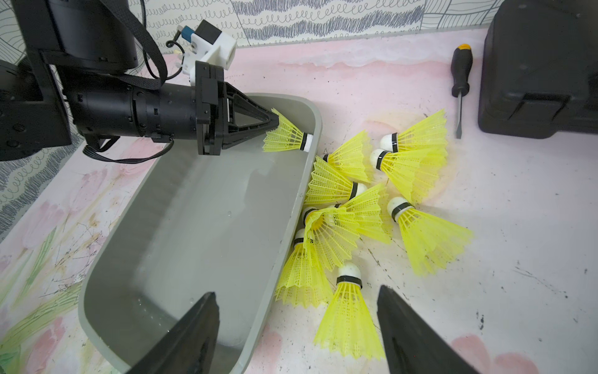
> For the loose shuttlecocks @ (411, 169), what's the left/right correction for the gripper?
5.0 inches right
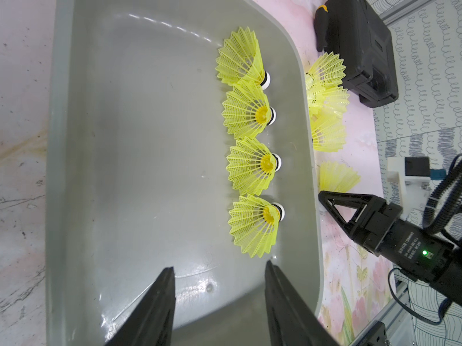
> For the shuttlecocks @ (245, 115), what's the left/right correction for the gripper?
1.3 inches right
